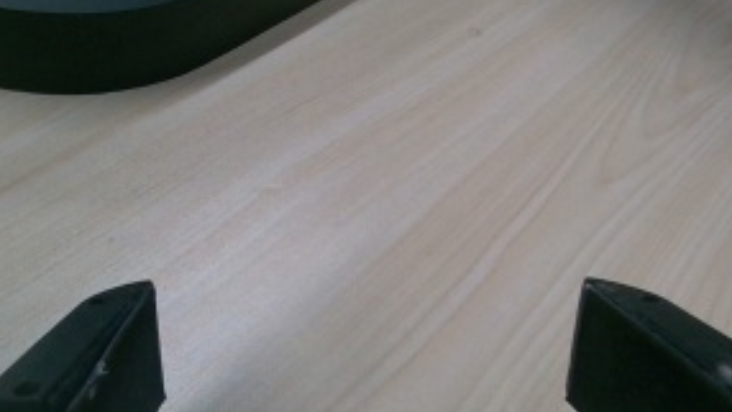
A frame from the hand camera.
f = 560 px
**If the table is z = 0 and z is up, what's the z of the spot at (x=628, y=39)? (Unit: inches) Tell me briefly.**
Measured up from the table, the spot at (x=628, y=39) is at 0.0 inches.

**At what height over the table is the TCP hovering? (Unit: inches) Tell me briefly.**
The tool tip's height over the table is 1.4 inches.

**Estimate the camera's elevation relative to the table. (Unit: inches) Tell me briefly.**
The camera is 5.3 inches above the table.

